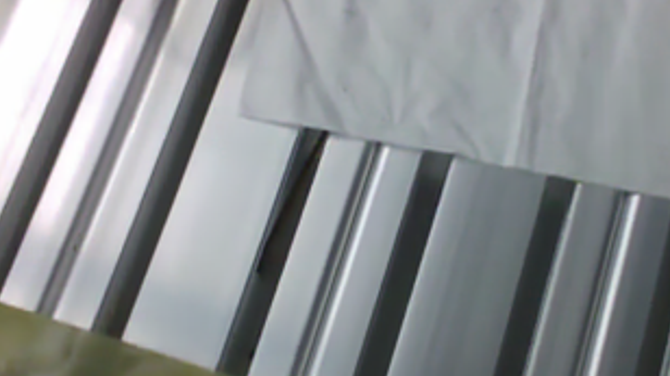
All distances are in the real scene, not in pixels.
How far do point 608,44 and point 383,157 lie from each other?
82 millimetres

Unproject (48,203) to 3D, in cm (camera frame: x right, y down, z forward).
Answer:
(-9.0, 0.5, 31.4)

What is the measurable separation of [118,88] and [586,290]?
16.2cm

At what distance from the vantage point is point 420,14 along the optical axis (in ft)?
1.054

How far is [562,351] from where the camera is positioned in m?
0.295

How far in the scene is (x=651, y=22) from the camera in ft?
1.039

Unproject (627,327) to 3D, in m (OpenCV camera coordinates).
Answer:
(0.089, 0.042, 0.296)

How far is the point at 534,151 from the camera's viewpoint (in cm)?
30.9

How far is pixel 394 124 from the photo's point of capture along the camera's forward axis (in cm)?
31.3

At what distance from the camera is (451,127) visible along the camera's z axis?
312 millimetres

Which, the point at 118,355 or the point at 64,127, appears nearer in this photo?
the point at 118,355

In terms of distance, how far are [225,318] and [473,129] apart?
98 millimetres

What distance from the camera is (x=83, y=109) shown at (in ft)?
1.051

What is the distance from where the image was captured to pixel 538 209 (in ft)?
1.002

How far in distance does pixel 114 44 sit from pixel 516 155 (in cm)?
13.6

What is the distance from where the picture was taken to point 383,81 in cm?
31.6

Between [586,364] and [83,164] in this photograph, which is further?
[83,164]

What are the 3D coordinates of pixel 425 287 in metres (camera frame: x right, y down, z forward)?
(0.028, 0.031, 0.302)

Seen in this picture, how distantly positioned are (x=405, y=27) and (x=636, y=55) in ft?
0.248

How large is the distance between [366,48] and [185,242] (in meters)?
0.085
